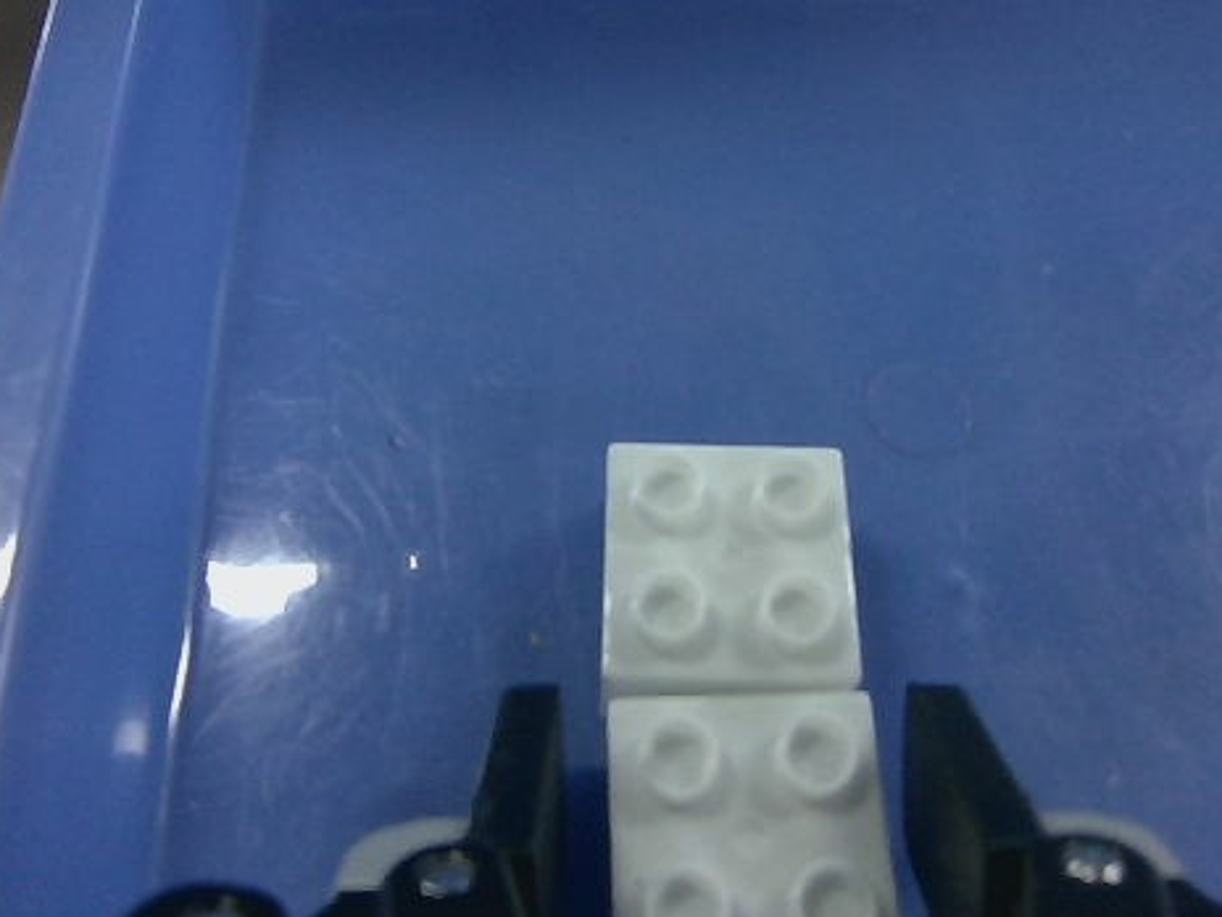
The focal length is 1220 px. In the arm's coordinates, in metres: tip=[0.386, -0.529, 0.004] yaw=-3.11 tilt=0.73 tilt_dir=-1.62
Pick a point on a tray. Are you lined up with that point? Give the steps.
Tray: at (967, 111)
Going straight down, the gripper lands at: (733, 760)
Error right in the image ≈ 0.051 m
Error up in the image ≈ 0.118 m
Image right, in the arm's axes = (cos(yaw), sin(yaw)) = (cos(-3.11), sin(-3.11)) = (-1.000, -0.032)
Image up, in the arm's axes = (-sin(yaw), cos(yaw)) = (0.032, -1.000)
Move = error right × image right + error up × image up = 0.051 × (-1.000, -0.032) + 0.118 × (0.032, -1.000) = (-0.047, -0.120) m
New position = tip + move = (0.386, -0.529) + (-0.047, -0.120) = (0.339, -0.649) m
Distance to move = √((-0.047)² + (-0.120)²) = 0.129 m
Lined up (within 0.02 m)? 0.129 ≥ 0.02, so no
